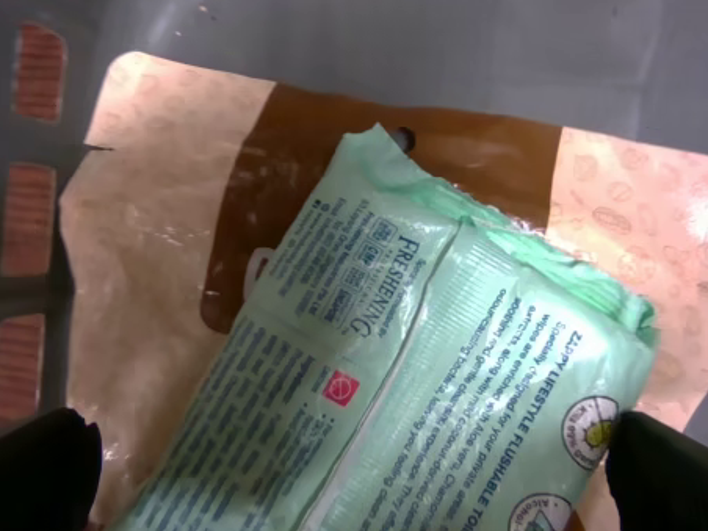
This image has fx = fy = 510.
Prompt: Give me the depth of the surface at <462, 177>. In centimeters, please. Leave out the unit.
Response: 12.9

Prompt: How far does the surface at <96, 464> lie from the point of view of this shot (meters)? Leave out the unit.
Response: 0.096

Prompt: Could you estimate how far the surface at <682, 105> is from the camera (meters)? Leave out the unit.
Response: 0.126

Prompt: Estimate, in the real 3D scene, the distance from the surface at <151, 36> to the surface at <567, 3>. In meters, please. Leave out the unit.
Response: 0.109

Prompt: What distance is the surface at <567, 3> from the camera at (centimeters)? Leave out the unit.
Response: 12.9

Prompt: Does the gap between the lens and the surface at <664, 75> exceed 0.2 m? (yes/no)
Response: no

